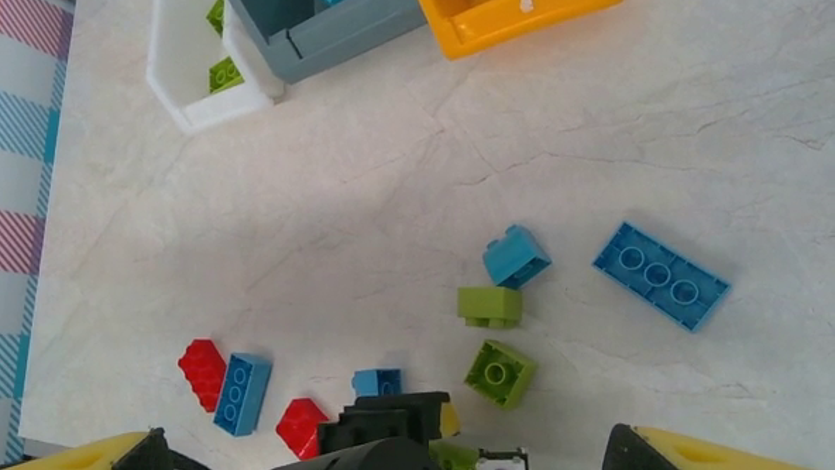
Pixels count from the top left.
From the camera's view, is it false that the blue brick at pixel column 516, row 254 is to the left of the gripper? yes
If the aim is to nudge the red brick at pixel column 200, row 371 so it ends up further from the square lime block at pixel column 500, row 373, should the gripper contact the red brick at pixel column 200, row 371 on its right or left side from the camera's perspective? right
With the origin at the red brick at pixel column 200, row 371 and x increasing to the right in the image, is the square lime block at pixel column 500, row 373's x coordinate positive or negative? positive
Sorting by position in the frame with the highest in the image listed first, which of the blue brick at pixel column 516, row 254 or the square lime block at pixel column 500, row 373 comes first? the blue brick
After giving the photo a quarter turn to the left, is the gripper above or below the blue brick at pixel column 516, row 254? below
